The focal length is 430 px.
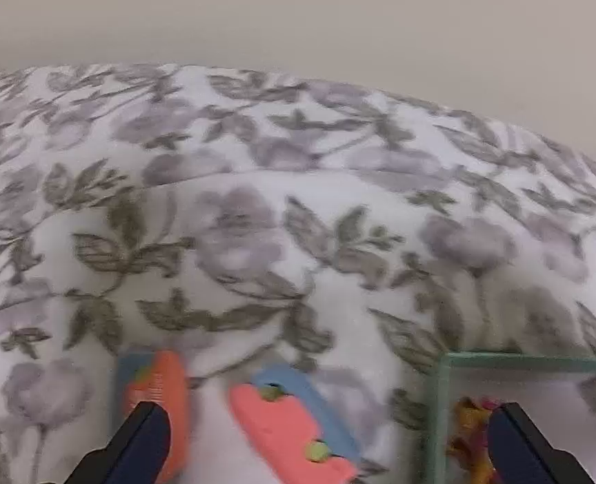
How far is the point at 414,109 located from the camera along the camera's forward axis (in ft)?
1.176

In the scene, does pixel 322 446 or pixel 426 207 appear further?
pixel 426 207

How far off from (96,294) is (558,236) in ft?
1.083

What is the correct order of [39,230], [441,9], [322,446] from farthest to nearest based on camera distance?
[441,9], [39,230], [322,446]

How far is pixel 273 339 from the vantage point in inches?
9.20

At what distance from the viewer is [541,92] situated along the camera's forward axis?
13.25 inches

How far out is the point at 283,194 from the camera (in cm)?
28.8

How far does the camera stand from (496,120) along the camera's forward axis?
360mm

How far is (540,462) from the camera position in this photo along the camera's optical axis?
74 millimetres

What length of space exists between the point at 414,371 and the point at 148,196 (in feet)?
0.695

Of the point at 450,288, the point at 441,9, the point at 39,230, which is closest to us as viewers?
the point at 450,288

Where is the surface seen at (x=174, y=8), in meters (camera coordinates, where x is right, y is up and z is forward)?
(-0.125, 0.236, 0.366)

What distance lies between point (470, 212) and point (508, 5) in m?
0.192

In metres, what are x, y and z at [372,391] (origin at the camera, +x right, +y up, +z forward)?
(0.040, -0.081, 0.216)

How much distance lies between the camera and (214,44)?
1.276 feet

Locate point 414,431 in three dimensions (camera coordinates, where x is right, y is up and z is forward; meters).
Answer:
(0.062, -0.100, 0.203)

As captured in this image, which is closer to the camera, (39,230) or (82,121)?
(39,230)

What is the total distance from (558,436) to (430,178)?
20.3cm

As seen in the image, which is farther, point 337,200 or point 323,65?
point 323,65

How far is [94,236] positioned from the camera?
27.5cm

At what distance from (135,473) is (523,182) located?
33.7 cm

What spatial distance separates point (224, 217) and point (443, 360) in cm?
16.2

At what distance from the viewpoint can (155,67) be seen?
399mm
